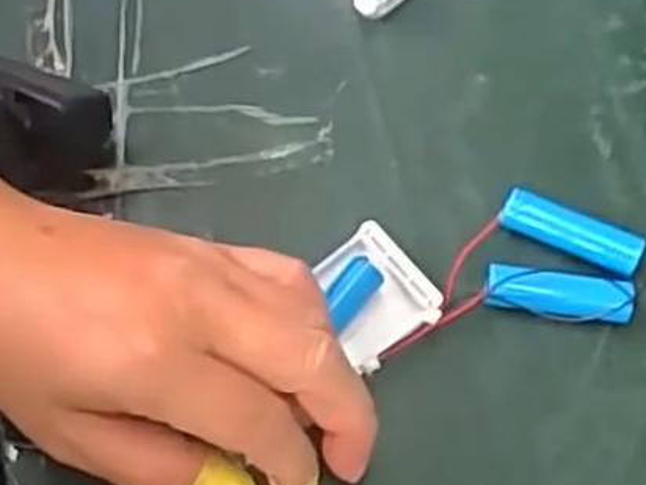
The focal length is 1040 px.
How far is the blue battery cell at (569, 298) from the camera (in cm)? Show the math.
Opposite edges: (484, 285), (635, 305)
Real size ≈ 5.3 cm
Apparent size = √((635 - 484)² + (305 - 285)²) = 152 px
Distance from the camera = focal length · real size / apparent size = 1040 · 5.3 / 152 = 36.3 cm
